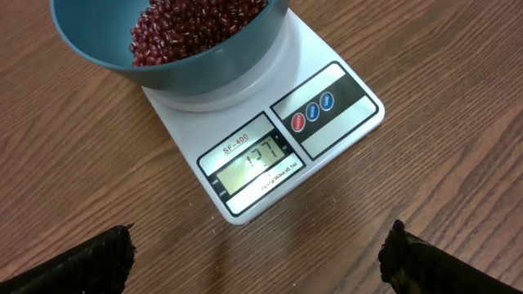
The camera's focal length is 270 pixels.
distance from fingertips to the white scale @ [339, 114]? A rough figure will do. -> That's about 0.14 metres.
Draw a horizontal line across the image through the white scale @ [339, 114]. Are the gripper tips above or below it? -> In the image, the gripper tips are below the white scale @ [339, 114].
